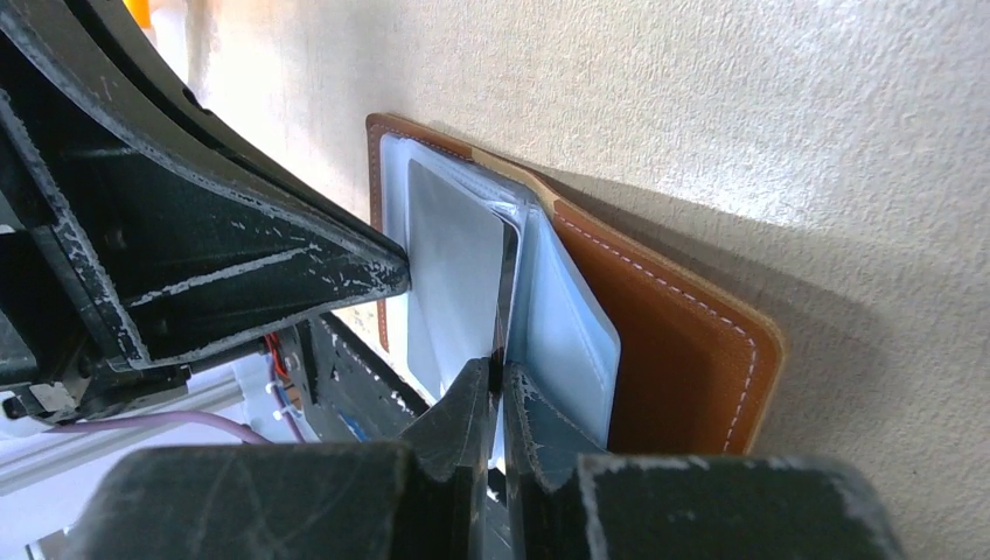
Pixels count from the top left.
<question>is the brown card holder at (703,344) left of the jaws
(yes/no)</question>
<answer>no</answer>
